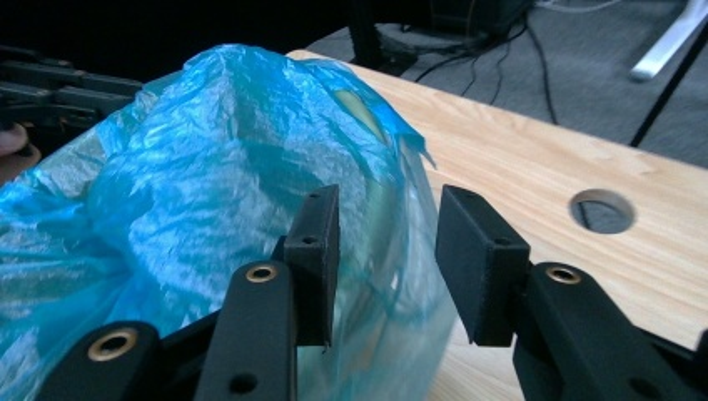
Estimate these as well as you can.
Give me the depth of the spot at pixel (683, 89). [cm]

approx. 114.7 centimetres

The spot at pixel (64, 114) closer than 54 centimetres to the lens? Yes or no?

yes

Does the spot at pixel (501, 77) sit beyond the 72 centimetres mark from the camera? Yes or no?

yes

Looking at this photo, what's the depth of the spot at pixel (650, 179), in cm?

approx. 32.5 centimetres

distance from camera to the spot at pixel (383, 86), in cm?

approx. 52.0 centimetres

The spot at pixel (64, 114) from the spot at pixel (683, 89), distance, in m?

approx. 1.566 metres

